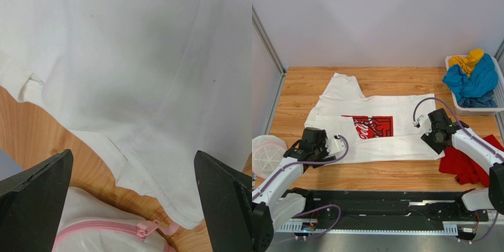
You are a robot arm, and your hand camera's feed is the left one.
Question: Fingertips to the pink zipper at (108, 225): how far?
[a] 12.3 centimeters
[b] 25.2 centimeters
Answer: a

